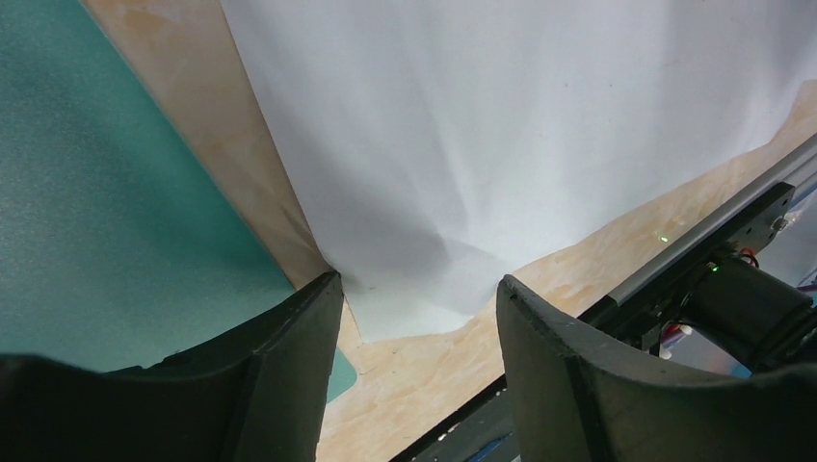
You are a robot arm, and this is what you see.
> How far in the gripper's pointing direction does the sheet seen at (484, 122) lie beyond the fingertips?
0.042 meters
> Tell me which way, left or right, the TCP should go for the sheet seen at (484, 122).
right
